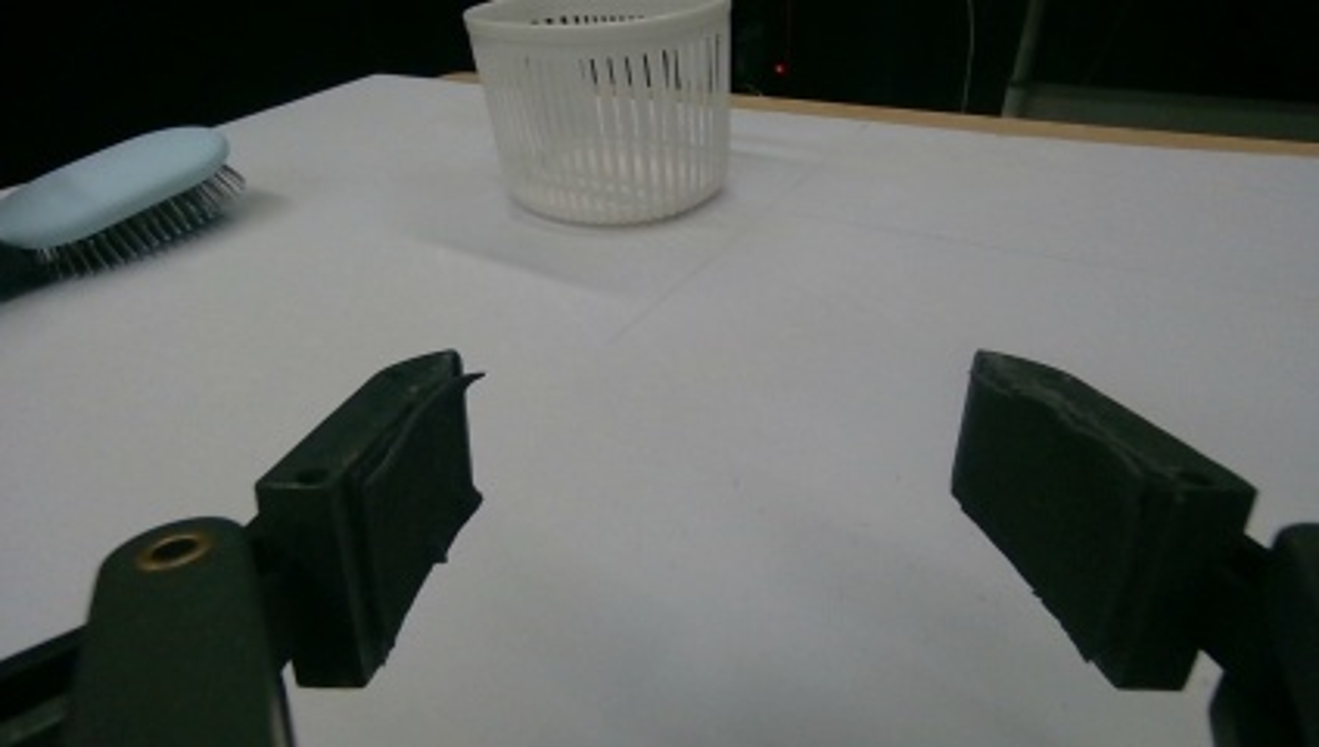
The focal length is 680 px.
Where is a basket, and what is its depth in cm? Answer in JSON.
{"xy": [605, 116], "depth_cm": 29.9}
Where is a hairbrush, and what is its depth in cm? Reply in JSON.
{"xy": [113, 188], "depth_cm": 35.0}
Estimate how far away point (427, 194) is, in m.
0.398
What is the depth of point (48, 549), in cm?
19.5
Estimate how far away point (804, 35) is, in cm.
162.0
